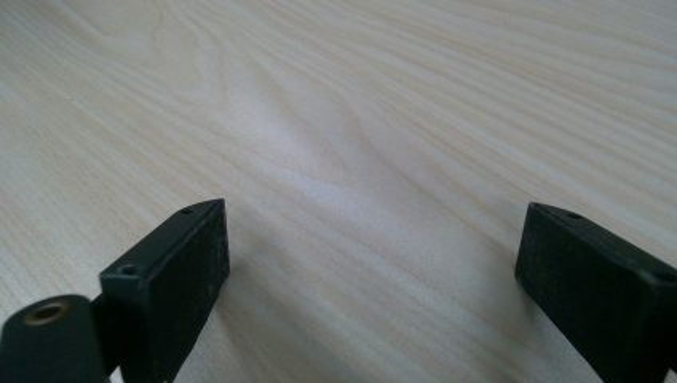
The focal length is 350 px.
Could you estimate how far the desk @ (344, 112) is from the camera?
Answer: roughly 130mm
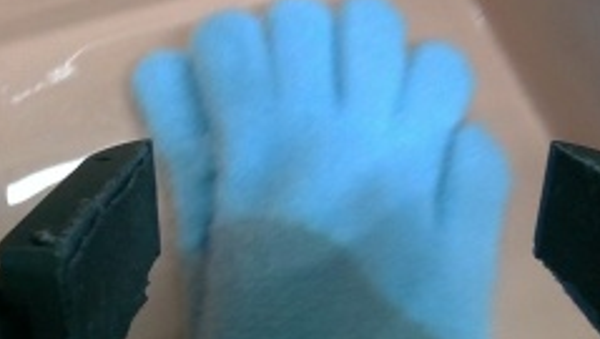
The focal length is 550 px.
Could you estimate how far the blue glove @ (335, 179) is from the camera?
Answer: roughly 128mm
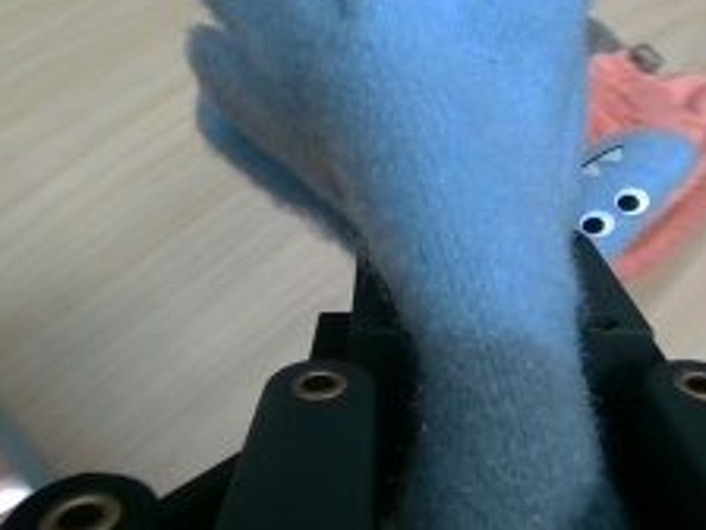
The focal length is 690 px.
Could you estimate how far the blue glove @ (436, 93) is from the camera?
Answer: roughly 81mm
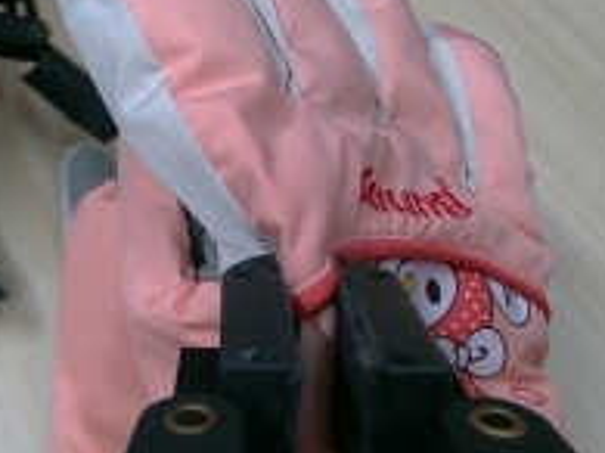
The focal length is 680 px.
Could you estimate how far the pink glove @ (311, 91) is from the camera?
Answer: roughly 115mm
